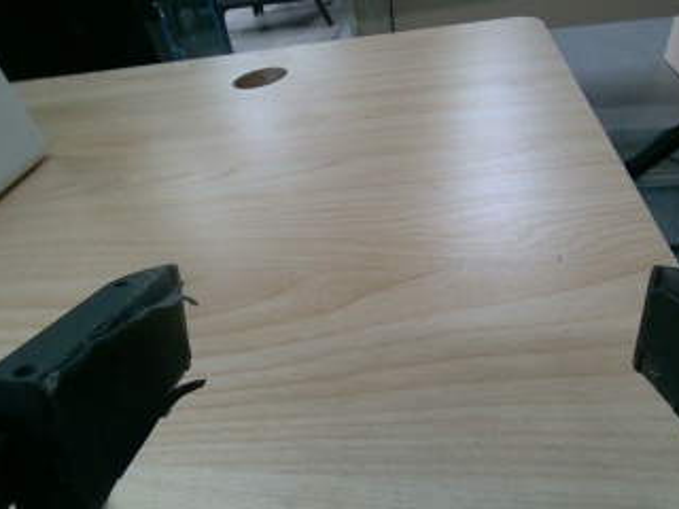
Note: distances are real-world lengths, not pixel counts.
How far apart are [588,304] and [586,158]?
0.103 m

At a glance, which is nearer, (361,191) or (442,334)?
(442,334)

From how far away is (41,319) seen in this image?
21.4 cm

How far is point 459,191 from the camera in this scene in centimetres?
22.5

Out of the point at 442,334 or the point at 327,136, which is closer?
the point at 442,334

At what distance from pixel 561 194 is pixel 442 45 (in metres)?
0.244

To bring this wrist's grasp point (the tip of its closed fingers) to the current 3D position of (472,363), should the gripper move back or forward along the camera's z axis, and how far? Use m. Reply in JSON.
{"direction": "forward", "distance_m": 0.038}

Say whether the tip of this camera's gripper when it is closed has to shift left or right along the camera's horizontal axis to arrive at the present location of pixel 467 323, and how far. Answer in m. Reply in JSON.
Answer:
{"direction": "right", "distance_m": 0.029}

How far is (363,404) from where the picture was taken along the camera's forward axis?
0.481ft

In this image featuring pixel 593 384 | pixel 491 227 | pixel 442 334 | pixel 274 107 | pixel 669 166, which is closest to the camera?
pixel 593 384

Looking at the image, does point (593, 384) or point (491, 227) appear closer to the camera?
point (593, 384)

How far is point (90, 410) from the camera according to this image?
0.064 m

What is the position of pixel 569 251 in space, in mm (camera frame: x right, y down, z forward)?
(93, -1, 180)

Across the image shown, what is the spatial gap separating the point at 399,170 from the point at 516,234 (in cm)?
8.1

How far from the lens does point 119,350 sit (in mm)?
70

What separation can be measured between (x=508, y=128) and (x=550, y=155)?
40 millimetres

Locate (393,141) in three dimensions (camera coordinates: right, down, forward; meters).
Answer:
(0.033, -0.069, 0.277)

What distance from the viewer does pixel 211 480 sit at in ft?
0.454

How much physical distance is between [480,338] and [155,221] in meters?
0.187

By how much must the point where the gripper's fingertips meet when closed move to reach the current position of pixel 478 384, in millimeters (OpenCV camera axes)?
(27, 35, 32)

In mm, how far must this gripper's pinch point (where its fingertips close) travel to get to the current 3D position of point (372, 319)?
65

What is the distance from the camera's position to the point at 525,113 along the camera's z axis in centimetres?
27.5

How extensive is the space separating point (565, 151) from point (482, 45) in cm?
18.9

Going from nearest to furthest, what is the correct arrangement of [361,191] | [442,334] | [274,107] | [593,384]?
[593,384]
[442,334]
[361,191]
[274,107]

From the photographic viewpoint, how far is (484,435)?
0.428 ft

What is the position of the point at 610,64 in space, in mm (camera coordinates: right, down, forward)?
(1088, -764, 1767)

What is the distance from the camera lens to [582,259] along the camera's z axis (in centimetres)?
17.5
